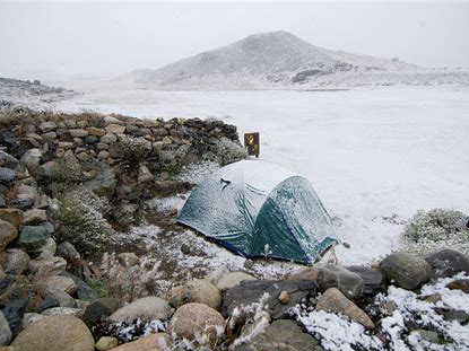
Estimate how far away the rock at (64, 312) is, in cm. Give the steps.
Edge pixels: (42, 311), (82, 312)
Actual size ≈ 34.1 cm
Apparent size = √((82 − 42)² + (312 − 311)²) = 40 px
Focal length ≈ 320 px
Distance from the camera = focal length × actual size / apparent size = 320 × 34.1 / 40 = 272.8 cm
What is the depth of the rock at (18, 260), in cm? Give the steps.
Edge pixels: (4, 261), (29, 261)
Actual size ≈ 26.7 cm
Apparent size = 29 − 4 = 25 px
Distance from the camera = focal length × actual size / apparent size = 320 × 26.7 / 25 = 341.8 cm
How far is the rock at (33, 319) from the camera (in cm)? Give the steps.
Edge pixels: (23, 327), (45, 315)
Actual size ≈ 19.7 cm
Apparent size = √((45 − 23)² + (327 − 315)²) = 25 px
Distance from the camera = focal length × actual size / apparent size = 320 × 19.7 / 25 = 252.2 cm
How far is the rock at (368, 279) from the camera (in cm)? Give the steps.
Edge pixels: (353, 265), (372, 294)
Actual size ≈ 32.2 cm
Apparent size = √((372 − 353)² + (294 − 265)²) = 35 px
Distance from the camera = focal length × actual size / apparent size = 320 × 32.2 / 35 = 294.4 cm
